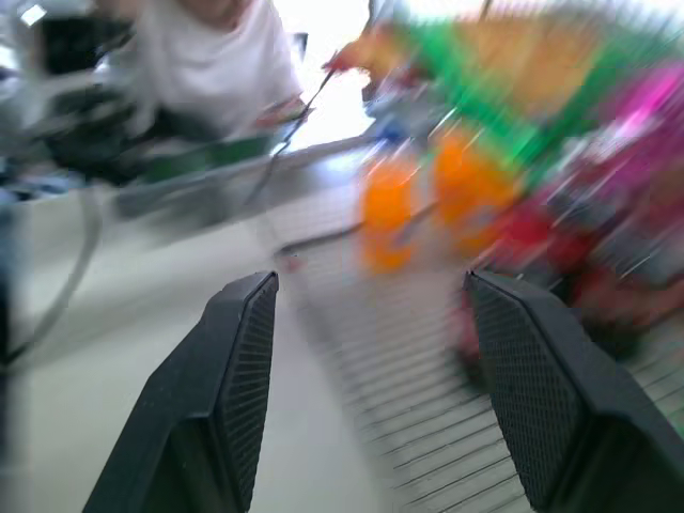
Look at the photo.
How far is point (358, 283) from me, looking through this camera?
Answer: I'd estimate 45.1 centimeters.
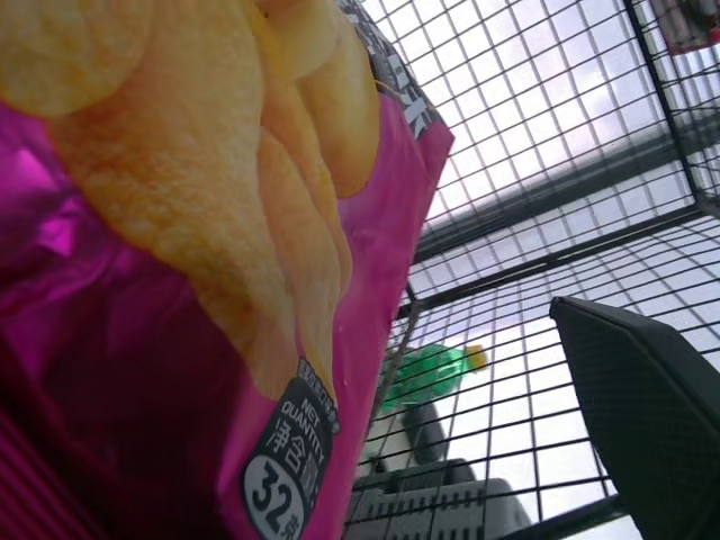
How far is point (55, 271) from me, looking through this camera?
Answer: I'd estimate 6.5 centimeters.
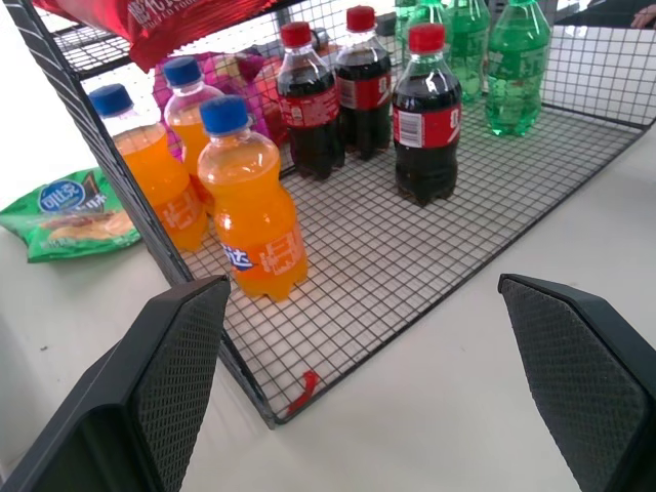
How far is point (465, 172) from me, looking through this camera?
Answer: I'd estimate 42.1 centimeters.
